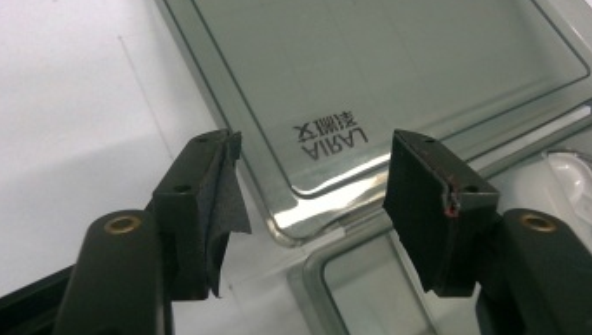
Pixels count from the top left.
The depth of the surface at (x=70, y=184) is 126 millimetres.
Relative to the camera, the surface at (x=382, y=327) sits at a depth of 144 millimetres.
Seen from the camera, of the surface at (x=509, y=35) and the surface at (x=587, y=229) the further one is the surface at (x=509, y=35).
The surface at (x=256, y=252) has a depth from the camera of 138 millimetres.
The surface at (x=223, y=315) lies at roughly 129 millimetres from the camera.
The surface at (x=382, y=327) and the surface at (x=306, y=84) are 104 millimetres apart.
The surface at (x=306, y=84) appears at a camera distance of 164 millimetres.
